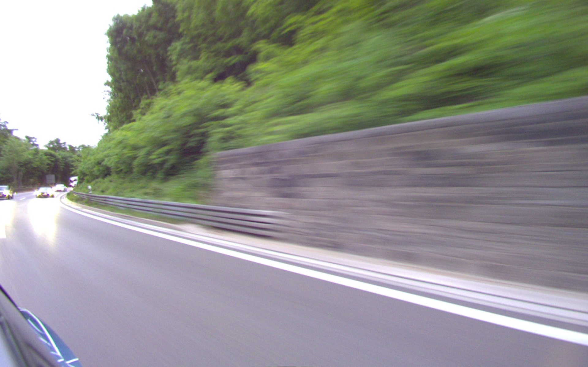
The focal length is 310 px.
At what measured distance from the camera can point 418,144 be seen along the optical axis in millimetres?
5558

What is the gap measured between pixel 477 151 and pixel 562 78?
1582 millimetres

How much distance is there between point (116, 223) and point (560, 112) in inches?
578

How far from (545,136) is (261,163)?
613cm

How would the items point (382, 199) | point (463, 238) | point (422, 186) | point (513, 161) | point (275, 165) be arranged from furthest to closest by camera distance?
point (275, 165), point (382, 199), point (422, 186), point (463, 238), point (513, 161)

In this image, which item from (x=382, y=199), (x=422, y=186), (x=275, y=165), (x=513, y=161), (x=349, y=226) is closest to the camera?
(x=513, y=161)

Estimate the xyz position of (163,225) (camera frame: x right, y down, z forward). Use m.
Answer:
(-4.66, 1.56, 11.34)

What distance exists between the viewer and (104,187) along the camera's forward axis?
28.0 m

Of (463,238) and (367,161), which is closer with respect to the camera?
(463,238)

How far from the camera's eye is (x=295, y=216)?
7.46 m

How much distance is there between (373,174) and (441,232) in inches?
66.4

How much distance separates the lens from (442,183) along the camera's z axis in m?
5.24

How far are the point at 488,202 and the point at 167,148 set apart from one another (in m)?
17.8

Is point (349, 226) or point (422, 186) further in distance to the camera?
point (349, 226)

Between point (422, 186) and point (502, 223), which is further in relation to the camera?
point (422, 186)

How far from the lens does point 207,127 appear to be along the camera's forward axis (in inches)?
664

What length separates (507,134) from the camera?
462 centimetres

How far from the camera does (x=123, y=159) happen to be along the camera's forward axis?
27.0 metres

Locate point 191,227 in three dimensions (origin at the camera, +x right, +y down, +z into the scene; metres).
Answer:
(-3.43, 1.52, 10.73)

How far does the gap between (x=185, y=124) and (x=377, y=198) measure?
40.8 feet

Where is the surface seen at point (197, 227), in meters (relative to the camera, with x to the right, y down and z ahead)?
(-3.18, 1.51, 10.58)

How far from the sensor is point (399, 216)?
5.68m

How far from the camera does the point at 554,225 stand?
14.0ft
